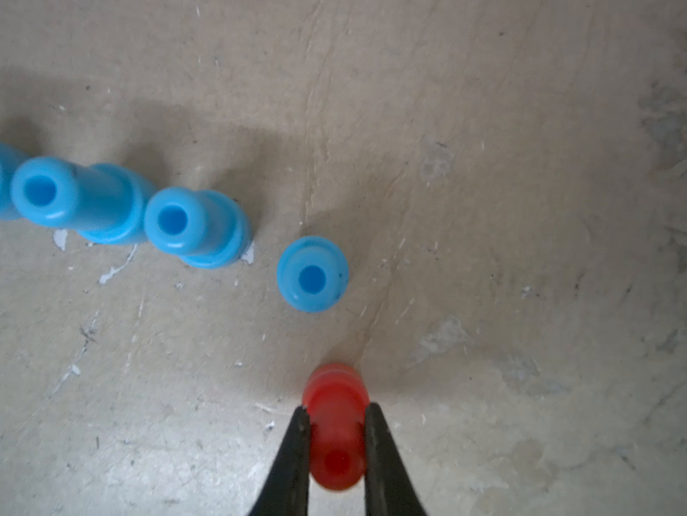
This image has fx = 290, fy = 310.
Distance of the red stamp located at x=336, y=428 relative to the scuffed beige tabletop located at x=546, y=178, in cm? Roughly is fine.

Approx. 13 cm

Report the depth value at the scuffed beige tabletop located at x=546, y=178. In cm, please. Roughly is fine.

Approx. 13 cm

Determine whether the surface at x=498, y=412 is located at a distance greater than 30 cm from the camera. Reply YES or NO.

NO

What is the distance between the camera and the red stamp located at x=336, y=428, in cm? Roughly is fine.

Approx. 8 cm

